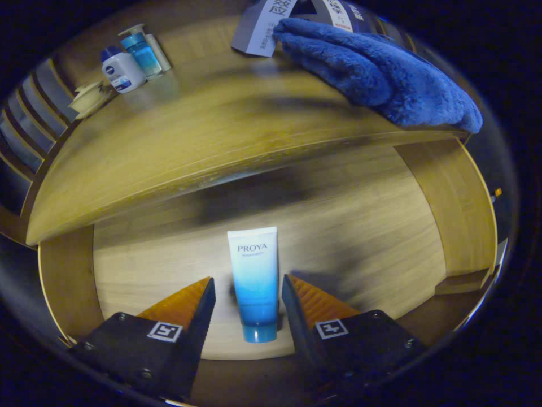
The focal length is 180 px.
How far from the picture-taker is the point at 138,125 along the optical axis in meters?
0.10

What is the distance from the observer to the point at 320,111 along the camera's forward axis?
91 millimetres

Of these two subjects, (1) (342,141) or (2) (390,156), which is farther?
(2) (390,156)

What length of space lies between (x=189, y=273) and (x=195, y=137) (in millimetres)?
156

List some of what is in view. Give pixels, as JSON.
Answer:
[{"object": "small white bottle", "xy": [122, 70]}, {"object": "fluffy blue towel", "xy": [381, 73]}, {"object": "white-to-blue tube", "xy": [254, 282]}, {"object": "wooden drawer", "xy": [454, 203]}, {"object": "blue bottle", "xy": [141, 51]}, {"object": "printed box", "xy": [268, 25]}]

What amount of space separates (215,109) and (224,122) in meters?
0.02

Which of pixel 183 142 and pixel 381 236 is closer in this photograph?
pixel 183 142

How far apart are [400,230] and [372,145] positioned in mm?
147

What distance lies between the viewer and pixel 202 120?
9.4 centimetres

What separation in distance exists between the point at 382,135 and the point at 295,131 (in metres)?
0.05

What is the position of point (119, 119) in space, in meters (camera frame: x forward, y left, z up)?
(0.119, 0.147, 0.101)

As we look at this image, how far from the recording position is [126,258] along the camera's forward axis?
17.3 cm

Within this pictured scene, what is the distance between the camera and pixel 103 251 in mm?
175

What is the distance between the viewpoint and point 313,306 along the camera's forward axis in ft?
0.30

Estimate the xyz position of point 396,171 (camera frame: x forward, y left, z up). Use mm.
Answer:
(210, -176, 52)

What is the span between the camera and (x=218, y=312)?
149 mm

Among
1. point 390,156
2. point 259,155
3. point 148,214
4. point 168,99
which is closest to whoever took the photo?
point 259,155

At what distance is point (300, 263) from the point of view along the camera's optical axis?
167mm
